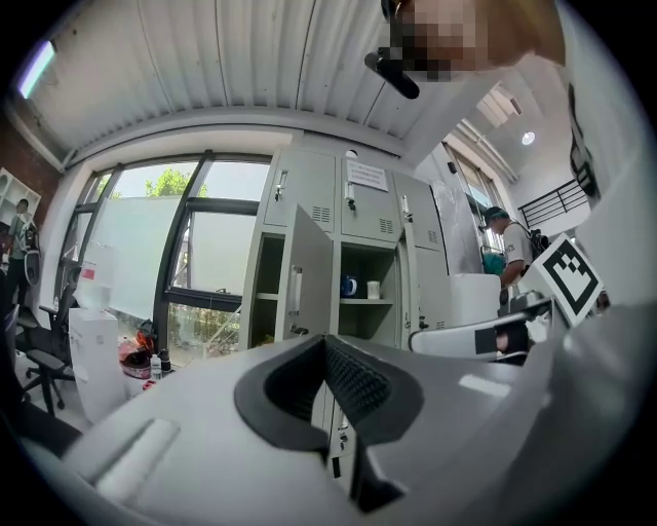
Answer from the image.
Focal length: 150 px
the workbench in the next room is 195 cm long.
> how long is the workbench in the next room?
195 cm
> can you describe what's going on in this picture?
it's a fisheye view of a bright indoor room with a corrugated white ceiling, big dark-framed windows and a bank of grey metal lockers. some of the lockers are open, and a gripper sticks into view at the bottom. a few people are around the edges, including one up close with a blurred face.
> If you stretched a string from the blue mug located at (349, 287) straight to the white cup located at (373, 291), how long would it be (inches)?
4.4 in
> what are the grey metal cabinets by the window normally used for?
storing belongings
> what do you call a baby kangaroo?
a joey
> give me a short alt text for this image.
fisheye view from a gripper facing grey lockers in a bright room with large windows.
